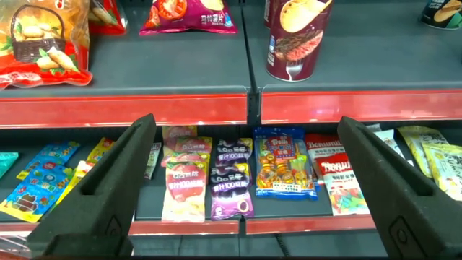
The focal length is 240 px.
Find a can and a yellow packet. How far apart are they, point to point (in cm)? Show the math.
Can: pixel (300, 17), depth ≈ 25.2 cm
Yellow packet: pixel (417, 134), depth ≈ 77.3 cm
Difference across the image ≈ 54.9 cm
Depth difference = 77.3 − 25.2 = 52.1 cm
Distance = √(difference across the image² + depth difference²) = √(54.9² + 52.1²) = 75.7 cm
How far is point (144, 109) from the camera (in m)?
0.297
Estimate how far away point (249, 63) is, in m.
0.351
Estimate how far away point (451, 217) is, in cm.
7.0
